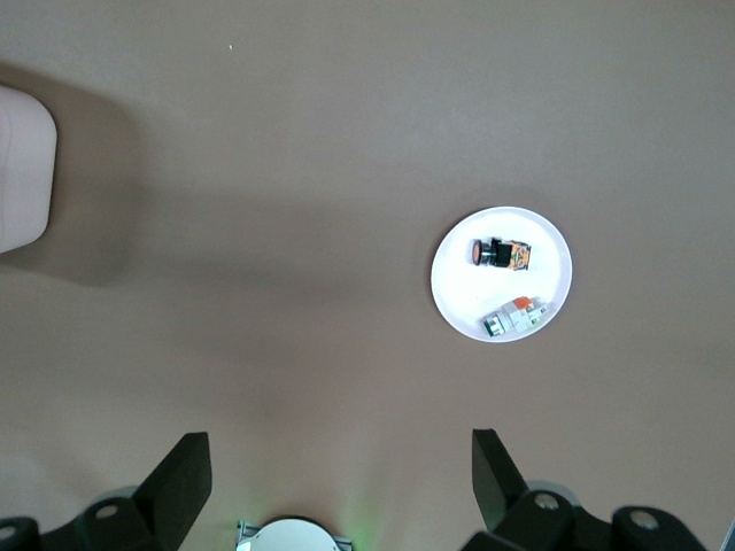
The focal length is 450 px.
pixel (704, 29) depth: 52 centimetres
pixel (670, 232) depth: 58 centimetres
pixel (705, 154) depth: 55 centimetres
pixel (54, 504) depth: 72 centimetres
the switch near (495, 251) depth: 57 centimetres
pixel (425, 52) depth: 54 centimetres
